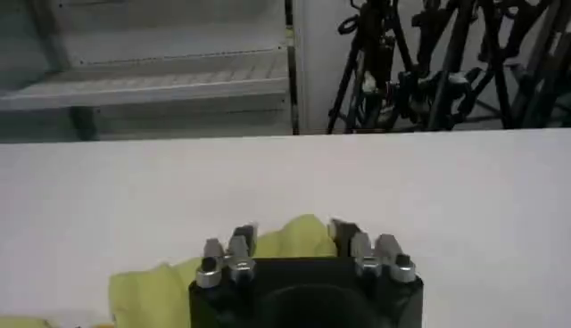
What distance is the spot at (x=267, y=210) from the camera at? Measure in inches.
Answer:
about 9.8 inches
between the spot at (x=208, y=127) and the spot at (x=37, y=239) which is further from camera
Answer:
the spot at (x=208, y=127)
Estimate the distance between the camera and the spot at (x=23, y=226). Measure in inches.
Answer:
about 10.1 inches
